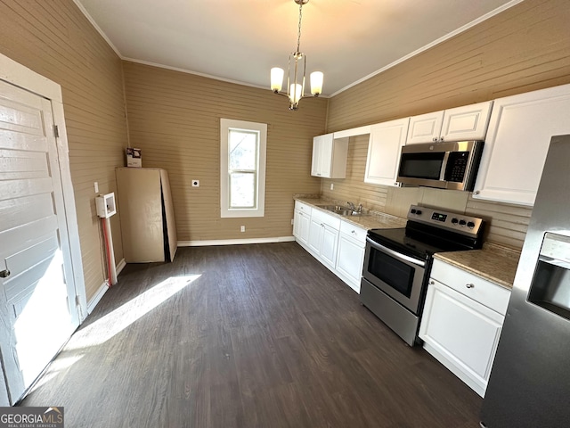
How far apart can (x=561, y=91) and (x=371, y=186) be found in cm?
214

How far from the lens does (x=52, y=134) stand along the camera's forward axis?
1837 millimetres

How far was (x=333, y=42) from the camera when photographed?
8.66 ft

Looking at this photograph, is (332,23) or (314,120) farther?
(314,120)

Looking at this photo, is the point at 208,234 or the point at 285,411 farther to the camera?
the point at 208,234

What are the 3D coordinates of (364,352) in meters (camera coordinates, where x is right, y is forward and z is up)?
(0.71, 2.07, -1.23)

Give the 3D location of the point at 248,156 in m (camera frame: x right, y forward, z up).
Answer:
(-0.69, 4.47, 1.10)

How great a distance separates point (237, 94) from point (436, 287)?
160 inches

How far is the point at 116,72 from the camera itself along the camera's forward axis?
3291mm

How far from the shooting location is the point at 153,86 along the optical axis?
3.67m

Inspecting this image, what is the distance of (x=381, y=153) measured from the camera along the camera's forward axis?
115 inches

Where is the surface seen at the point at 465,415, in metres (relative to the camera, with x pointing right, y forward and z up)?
(1.21, 1.57, -1.35)

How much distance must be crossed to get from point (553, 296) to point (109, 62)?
4780mm

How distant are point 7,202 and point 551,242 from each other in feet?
10.00

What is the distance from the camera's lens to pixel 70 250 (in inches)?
81.0

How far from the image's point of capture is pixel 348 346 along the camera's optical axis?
7.00 ft

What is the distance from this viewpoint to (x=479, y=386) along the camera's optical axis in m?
1.69

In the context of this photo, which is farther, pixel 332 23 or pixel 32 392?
pixel 332 23

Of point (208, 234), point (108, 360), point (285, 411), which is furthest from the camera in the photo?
point (208, 234)

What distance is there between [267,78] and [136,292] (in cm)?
363

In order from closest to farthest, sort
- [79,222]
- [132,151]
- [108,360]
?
[108,360]
[79,222]
[132,151]

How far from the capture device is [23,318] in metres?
1.55

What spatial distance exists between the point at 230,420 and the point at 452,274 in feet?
6.13
